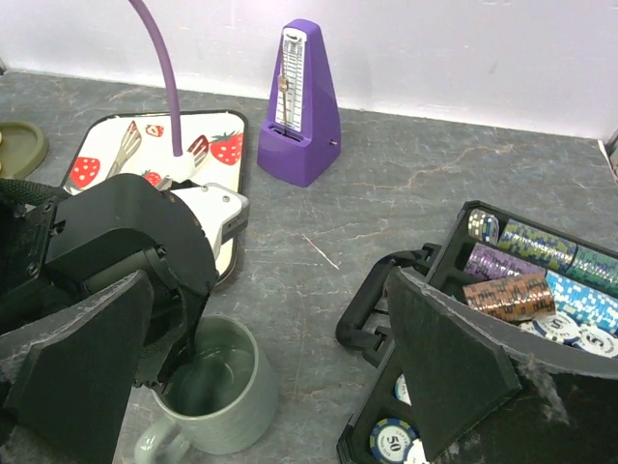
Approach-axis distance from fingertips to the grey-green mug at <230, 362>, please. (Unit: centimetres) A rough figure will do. 8 centimetres
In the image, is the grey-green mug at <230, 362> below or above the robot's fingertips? Below
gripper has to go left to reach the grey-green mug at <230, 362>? Yes
